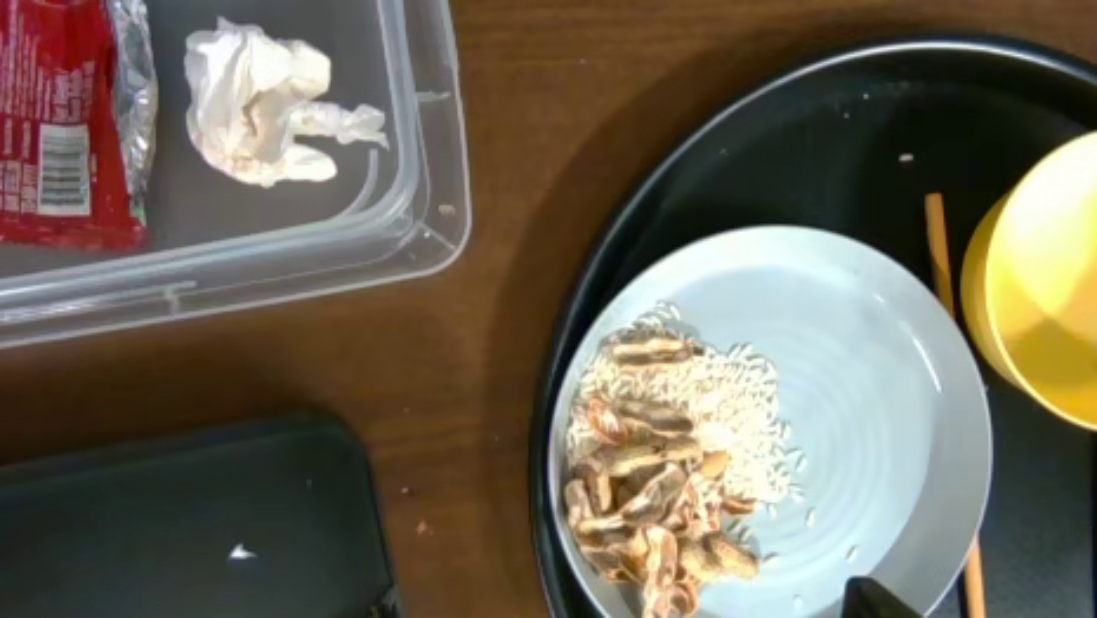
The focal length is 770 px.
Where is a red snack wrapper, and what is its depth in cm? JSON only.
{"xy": [36, 88], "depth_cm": 26.4}
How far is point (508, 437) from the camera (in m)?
0.312
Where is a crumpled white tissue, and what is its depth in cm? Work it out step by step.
Pixel: (277, 107)
Endpoints: (285, 41), (285, 180)
Apparent size = 180 - 41 = 139 px
Actual size: about 4.8 cm
Depth = focal length * actual size / apparent size = 770 * 4.8 / 139 = 26.6 cm
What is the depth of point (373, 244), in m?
0.299
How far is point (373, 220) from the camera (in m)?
0.204
